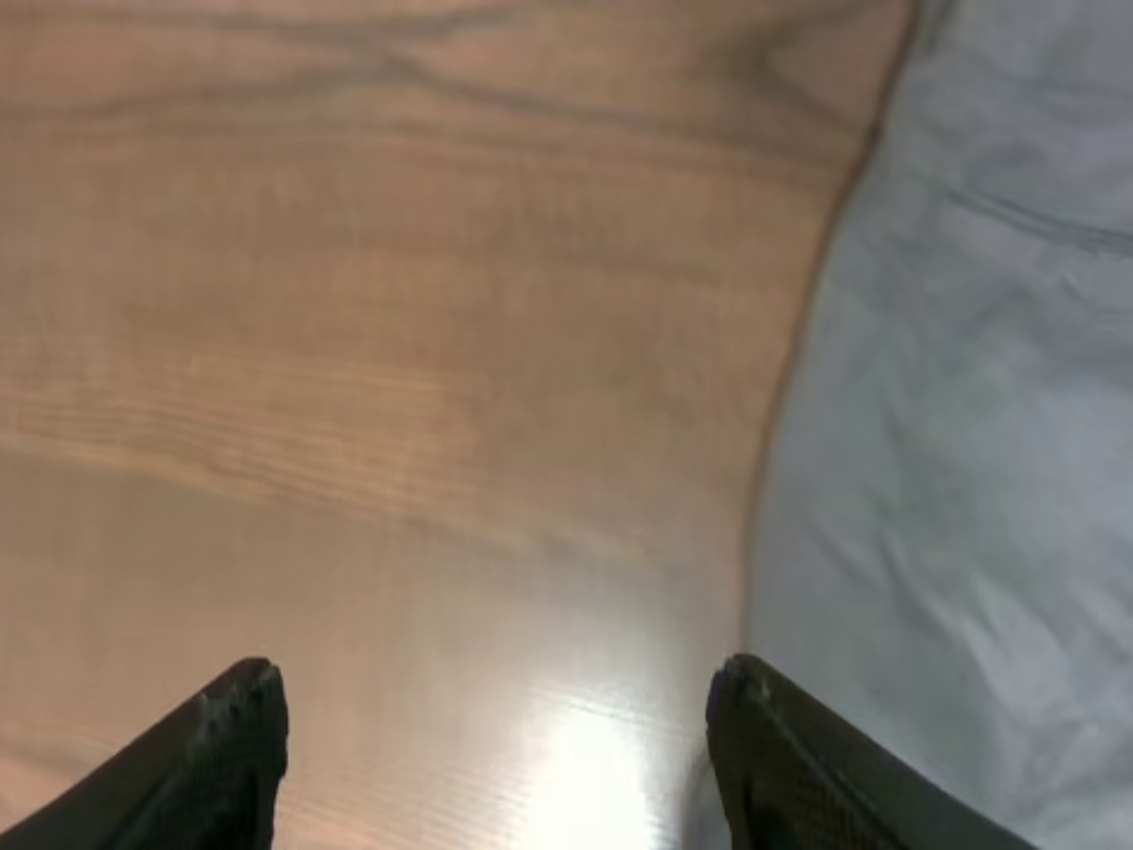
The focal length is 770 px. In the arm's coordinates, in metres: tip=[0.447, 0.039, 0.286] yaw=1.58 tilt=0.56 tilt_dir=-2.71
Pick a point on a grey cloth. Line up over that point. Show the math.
Grey cloth: pixel (999, 551)
Spot straight below the gripper: (642, 525)
Error right in the picture ≈ 0.159 m
Error up in the picture ≈ -0.006 m
Picture right, in the arm's axes = (cos(yaw), sin(yaw)) = (cos(1.58), sin(1.58)) = (-0.009, 1.000)
Picture up, in the arm's axes = (-sin(yaw), cos(yaw)) = (-1.000, -0.009)
Move = error right * picture right + error up * picture up = 0.159 * (-0.009, 1.000) + (-0.006) * (-1.000, -0.009) = (0.005, 0.159) m
New position = tip + move = (0.447, 0.039) + (0.005, 0.159) = (0.452, 0.198) m
Distance to move = sqrt(0.005^2 + 0.159^2) = 0.159 m
Already lined up (within 0.02 m)? 0.159 >= 0.02, so no
